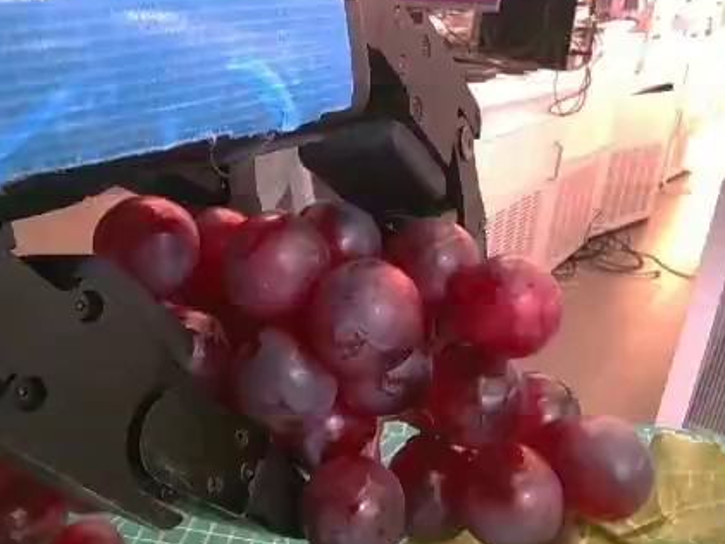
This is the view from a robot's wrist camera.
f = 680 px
1. What's the distance from my viewpoint to point (653, 327)?
2.25 m
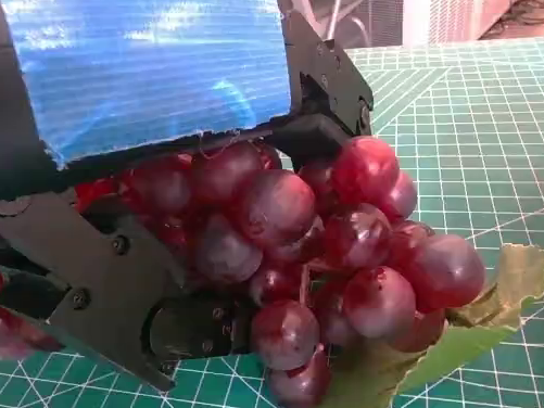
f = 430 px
2. What's the distance from my viewpoint to point (254, 383)?
0.13 m
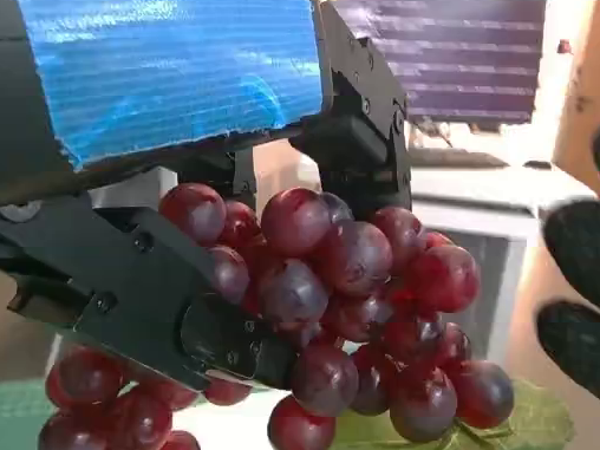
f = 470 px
3. What's the distance from my viewpoint to point (516, 118)?
1.21 m
